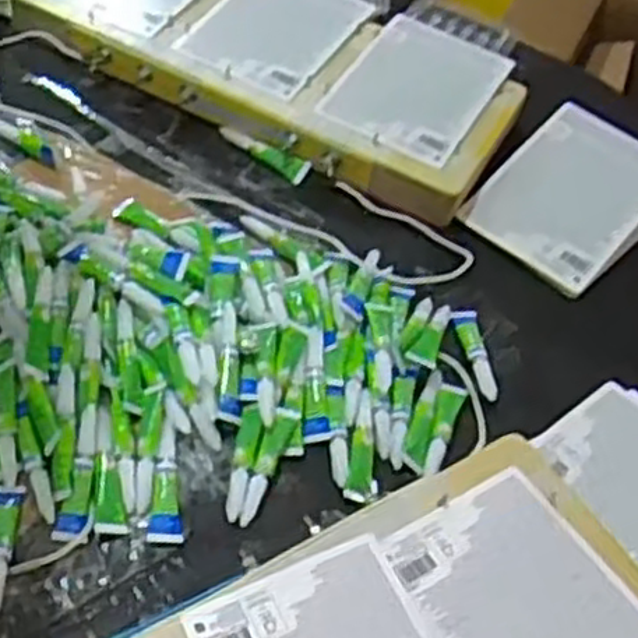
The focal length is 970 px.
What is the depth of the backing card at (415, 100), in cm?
81.8
